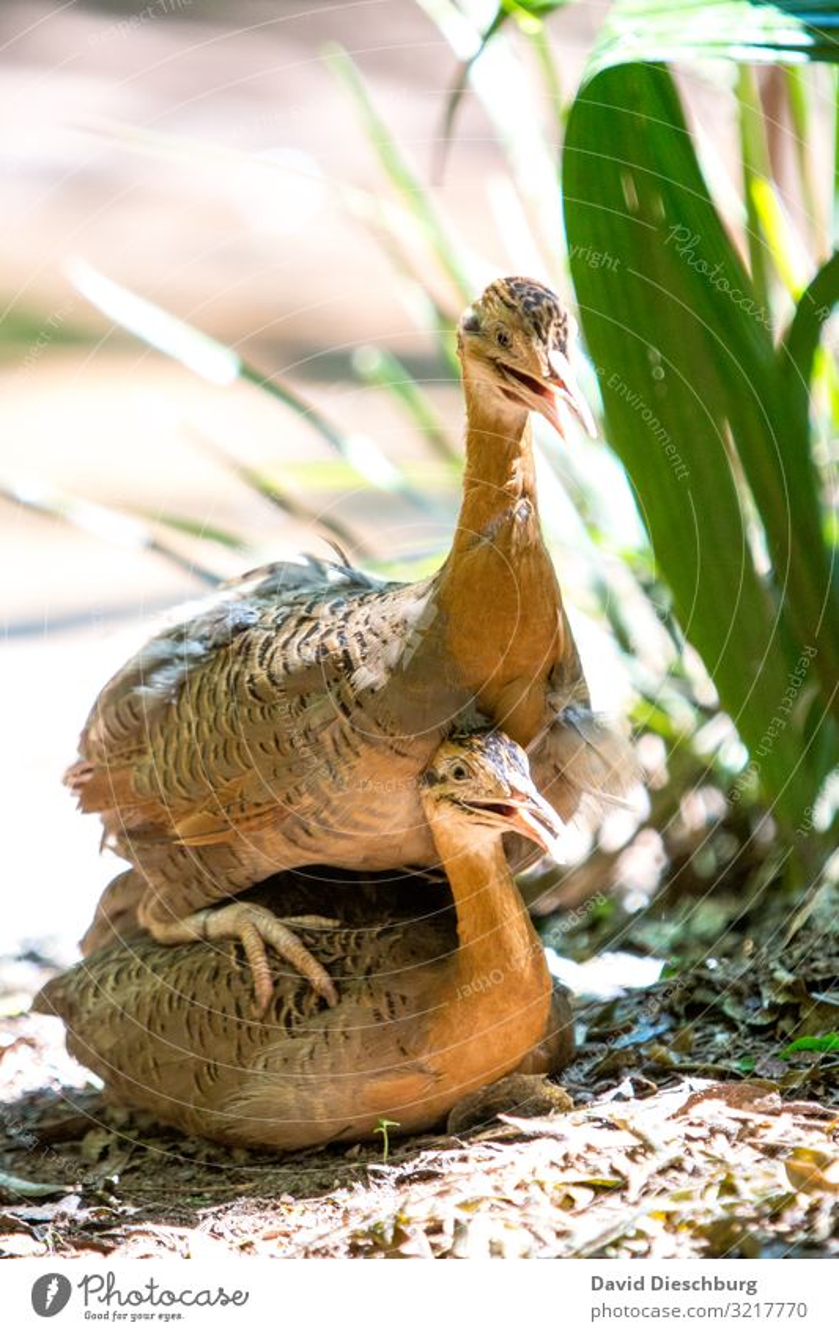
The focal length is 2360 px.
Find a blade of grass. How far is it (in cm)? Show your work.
Position in the image: (230, 370)
Endpoints: (66, 266), (432, 509)
Apparent span = √((432 - 66)² + (509 - 266)²) = 439 px
Actual span ≈ 14.5 cm
Depth = focal length · actual span / apparent span = 2360 · 14.5 / 439 = 77.9 cm
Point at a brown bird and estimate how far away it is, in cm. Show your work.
Position in the image: (350, 682)
Endpoints: (92, 946), (589, 417)
Apparent span = √((589 - 92)² + (946 - 417)²) = 726 px
Actual span ≈ 21.1 cm
Depth = focal length · actual span / apparent span = 2360 · 21.1 / 726 = 68.6 cm
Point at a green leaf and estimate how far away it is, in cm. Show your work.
Position in the image: (696, 409)
Endpoints: (620, 7), (803, 806)
Apparent span = √((803 - 620)² + (806 - 7)²) = 820 px
Actual span ≈ 25.5 cm
Depth = focal length · actual span / apparent span = 2360 · 25.5 / 820 = 73.4 cm
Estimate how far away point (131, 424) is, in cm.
84.1
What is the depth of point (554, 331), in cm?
63.6
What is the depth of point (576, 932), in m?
0.799
